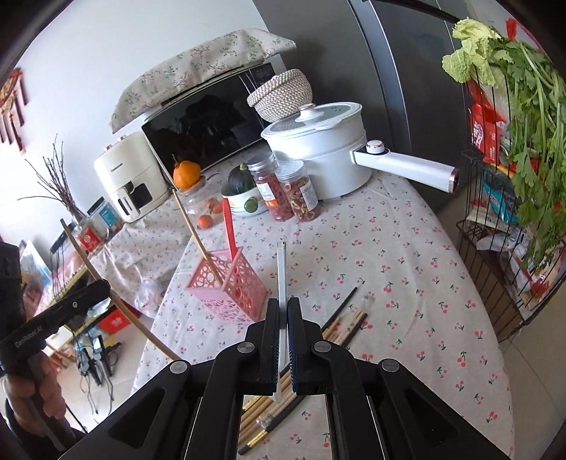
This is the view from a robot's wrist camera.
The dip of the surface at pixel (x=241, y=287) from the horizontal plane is 90°.
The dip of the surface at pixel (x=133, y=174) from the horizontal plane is 89°.
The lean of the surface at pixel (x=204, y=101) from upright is 4°.
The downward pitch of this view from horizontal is 35°.
